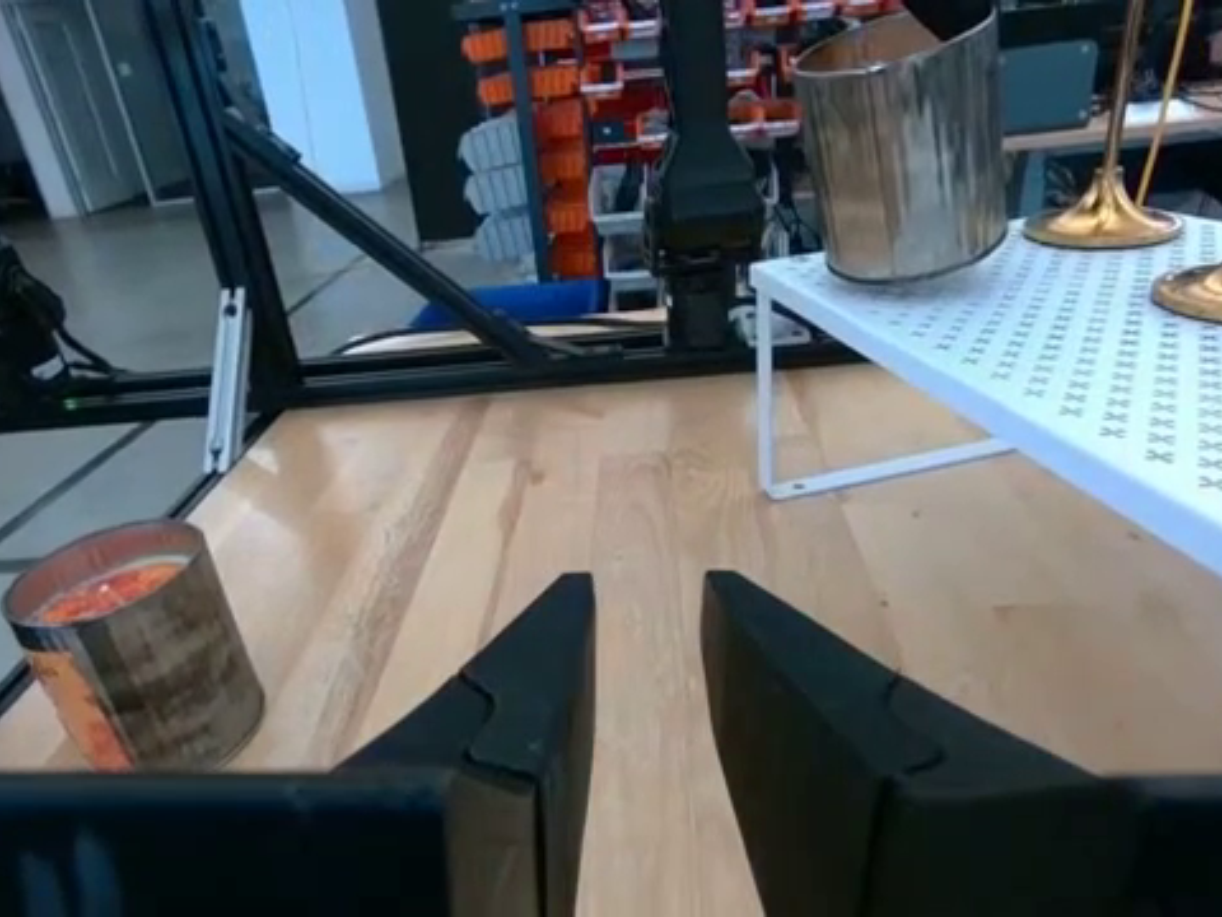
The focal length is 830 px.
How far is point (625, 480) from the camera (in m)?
0.527
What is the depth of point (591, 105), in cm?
243.2
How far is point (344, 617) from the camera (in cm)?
42.9
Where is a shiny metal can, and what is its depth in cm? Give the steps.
Location: (894, 87)
Endpoints: (809, 152), (1000, 142)
Size in the image = √((1000 − 809)² + (152 − 142)²) = 191 px
Actual size ≈ 7.5 cm
Depth = focal length × actual size / size in the image = 830 × 7.5 / 191 = 32.6 cm
